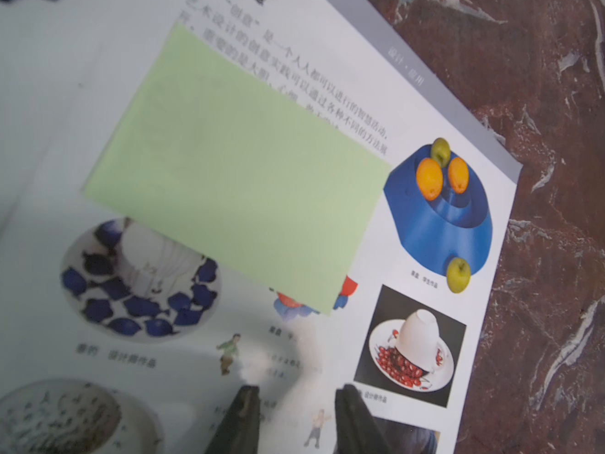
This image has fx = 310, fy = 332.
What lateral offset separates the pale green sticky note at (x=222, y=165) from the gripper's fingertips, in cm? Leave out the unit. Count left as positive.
2.3
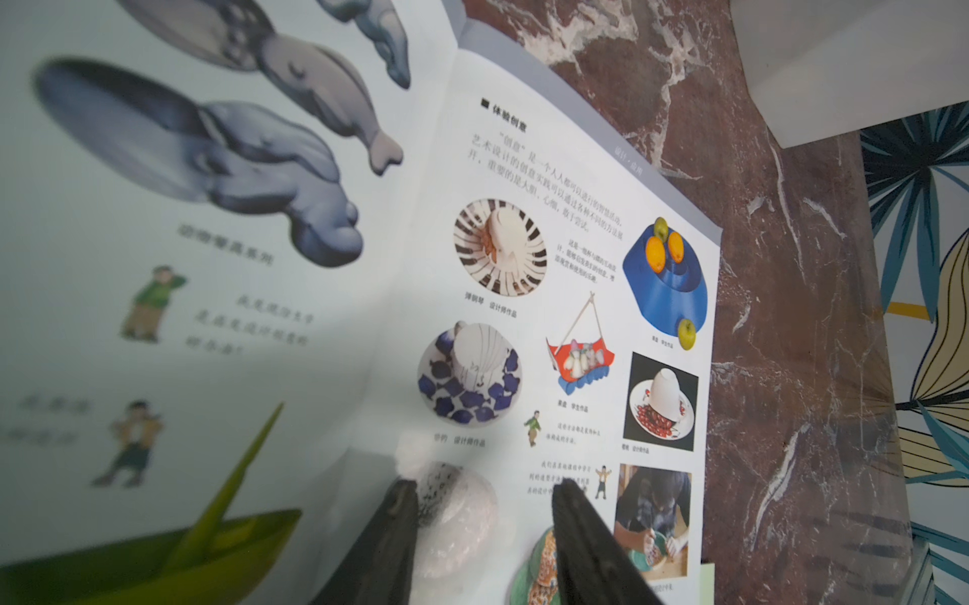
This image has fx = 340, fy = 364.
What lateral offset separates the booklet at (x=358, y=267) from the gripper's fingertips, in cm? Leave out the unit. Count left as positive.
3.5
